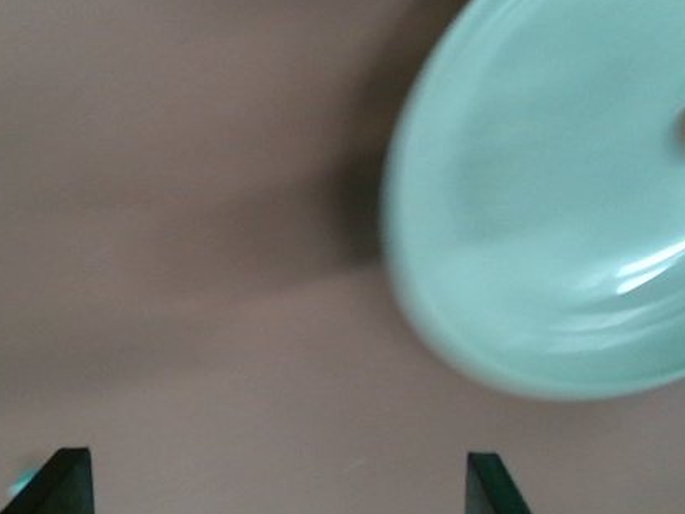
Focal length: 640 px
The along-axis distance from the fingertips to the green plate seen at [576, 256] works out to 10.2 centimeters.
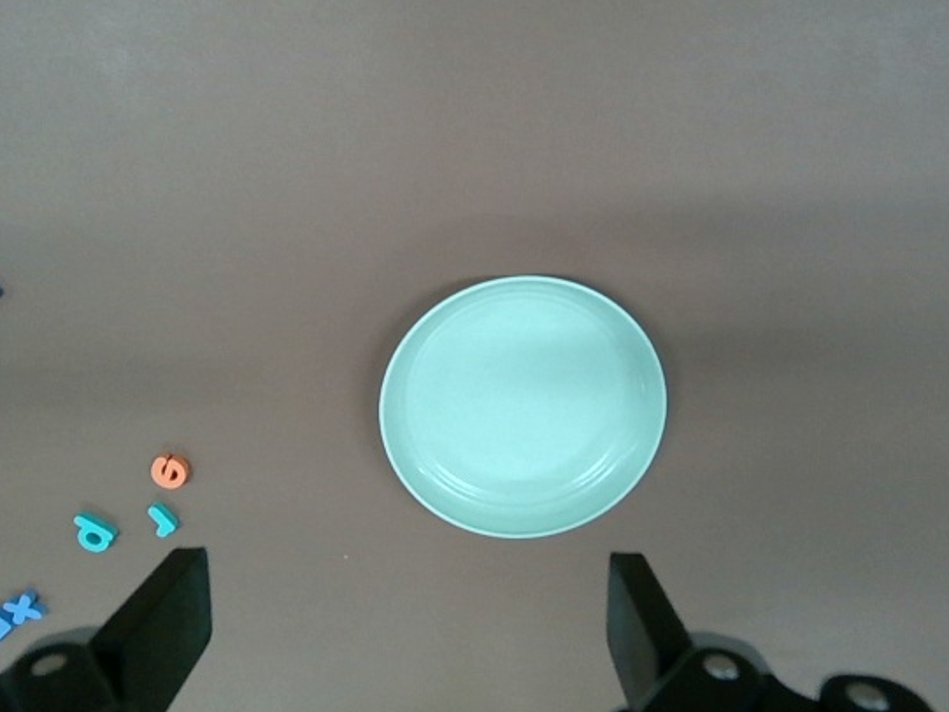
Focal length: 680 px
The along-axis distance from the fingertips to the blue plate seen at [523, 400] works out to 32.3 centimeters.
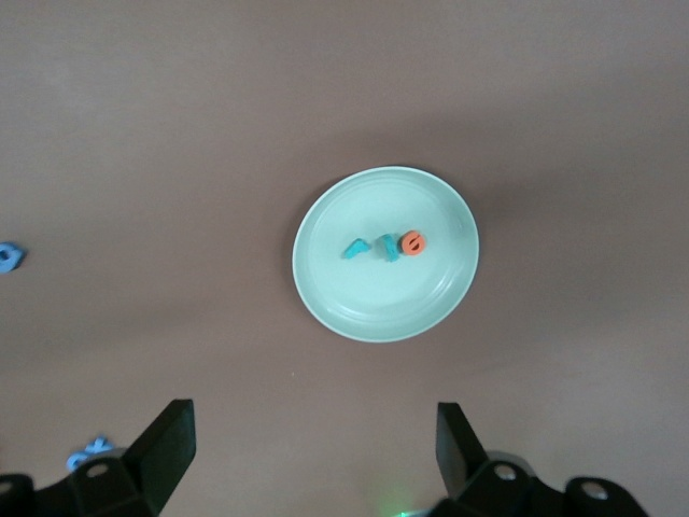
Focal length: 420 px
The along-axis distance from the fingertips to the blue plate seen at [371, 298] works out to 31.2 centimeters.
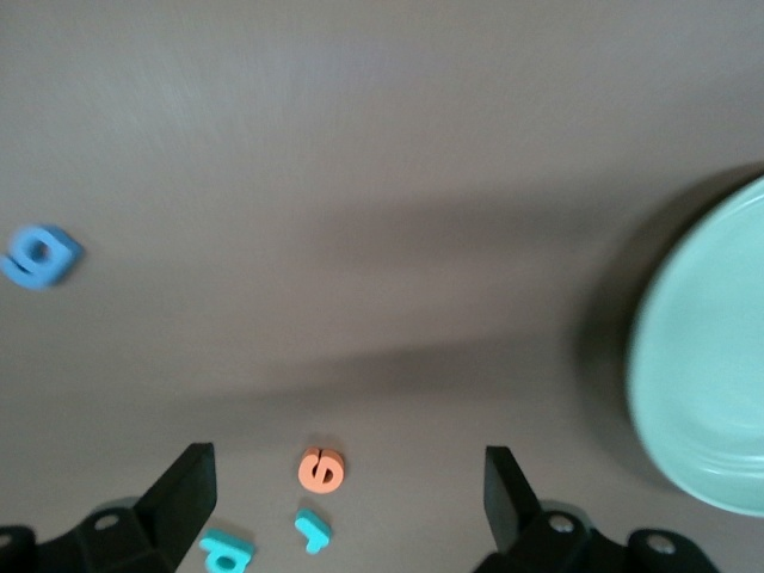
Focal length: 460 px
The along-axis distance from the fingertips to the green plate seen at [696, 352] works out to 8.3 centimeters.
